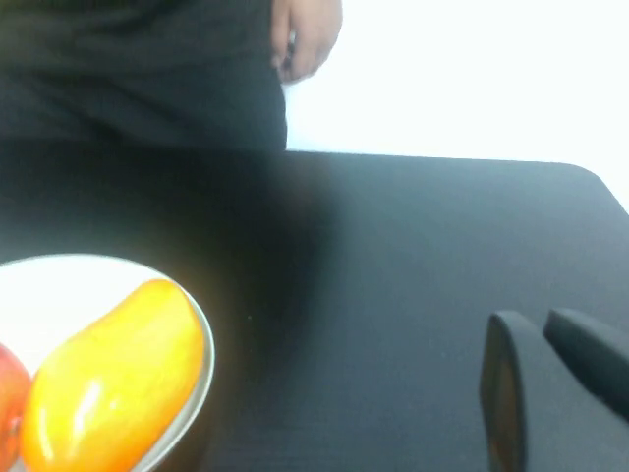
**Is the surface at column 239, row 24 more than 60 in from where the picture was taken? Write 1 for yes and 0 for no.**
0

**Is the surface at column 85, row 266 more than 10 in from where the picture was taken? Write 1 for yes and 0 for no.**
1

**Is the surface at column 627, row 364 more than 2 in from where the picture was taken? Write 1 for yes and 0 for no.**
1

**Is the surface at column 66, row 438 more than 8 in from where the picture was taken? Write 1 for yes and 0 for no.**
1

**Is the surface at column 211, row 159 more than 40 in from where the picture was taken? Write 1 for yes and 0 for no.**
0

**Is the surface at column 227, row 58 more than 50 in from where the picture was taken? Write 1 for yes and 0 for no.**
0

